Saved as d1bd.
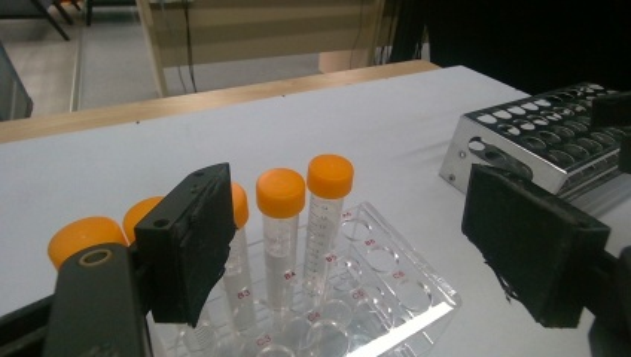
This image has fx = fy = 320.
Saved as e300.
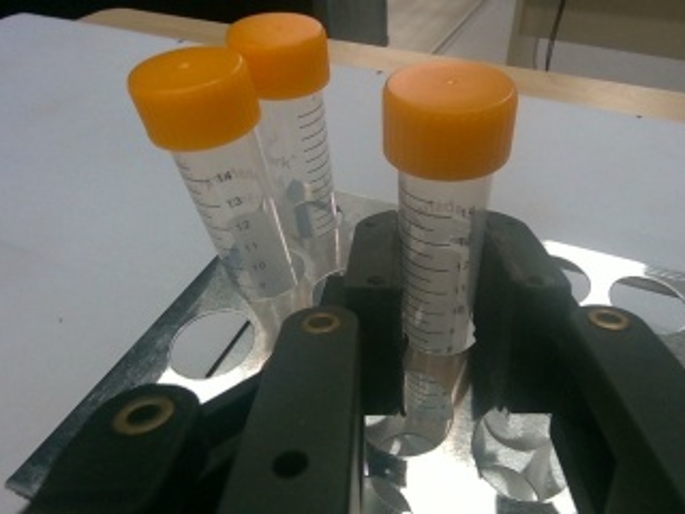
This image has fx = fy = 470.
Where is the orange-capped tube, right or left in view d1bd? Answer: left
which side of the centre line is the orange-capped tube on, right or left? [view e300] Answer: right
